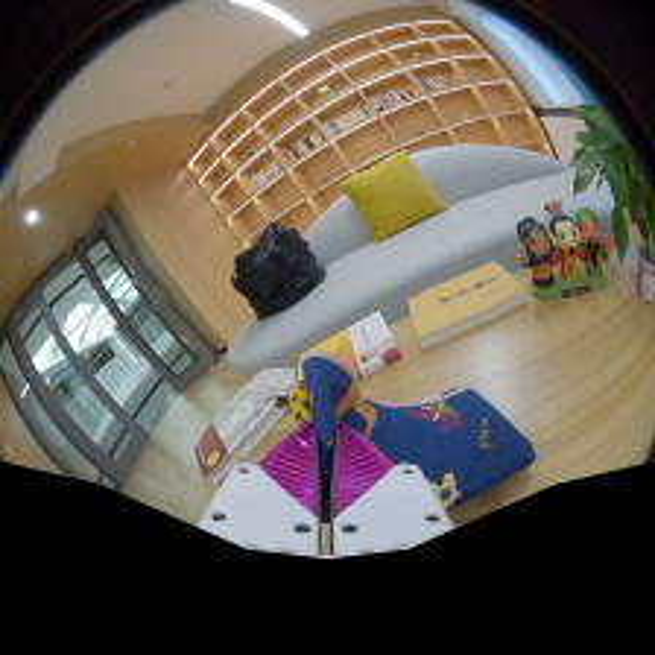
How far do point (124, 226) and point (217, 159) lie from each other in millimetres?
1352

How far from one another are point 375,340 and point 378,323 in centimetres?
5.5

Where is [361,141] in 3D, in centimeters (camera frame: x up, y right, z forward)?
(191.2, 34.6, 212.5)

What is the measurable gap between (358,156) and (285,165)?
0.789m

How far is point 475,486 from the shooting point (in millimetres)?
165

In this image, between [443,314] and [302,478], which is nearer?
[302,478]

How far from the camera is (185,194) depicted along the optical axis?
246.2 cm

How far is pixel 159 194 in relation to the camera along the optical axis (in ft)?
7.058

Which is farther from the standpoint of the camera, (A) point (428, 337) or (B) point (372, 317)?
(B) point (372, 317)

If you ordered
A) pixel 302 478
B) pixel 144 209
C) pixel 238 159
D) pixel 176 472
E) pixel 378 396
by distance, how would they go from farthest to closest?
1. pixel 238 159
2. pixel 144 209
3. pixel 176 472
4. pixel 378 396
5. pixel 302 478

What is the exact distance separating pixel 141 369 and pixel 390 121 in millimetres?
3955

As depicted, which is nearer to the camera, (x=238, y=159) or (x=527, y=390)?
(x=527, y=390)

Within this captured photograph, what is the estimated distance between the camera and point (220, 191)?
105.19 inches

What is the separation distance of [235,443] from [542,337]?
0.529 metres

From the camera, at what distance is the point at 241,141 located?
2209mm

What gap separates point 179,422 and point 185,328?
3.165 ft

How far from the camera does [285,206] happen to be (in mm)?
2825

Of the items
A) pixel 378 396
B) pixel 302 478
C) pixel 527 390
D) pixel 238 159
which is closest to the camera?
pixel 302 478

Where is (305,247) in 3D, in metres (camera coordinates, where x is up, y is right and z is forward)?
(0.364, -0.102, 1.134)

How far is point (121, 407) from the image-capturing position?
1867mm

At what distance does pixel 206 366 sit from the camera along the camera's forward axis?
8.234ft

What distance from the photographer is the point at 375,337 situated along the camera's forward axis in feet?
1.537

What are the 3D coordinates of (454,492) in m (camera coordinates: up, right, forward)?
(-0.151, 0.115, 0.173)
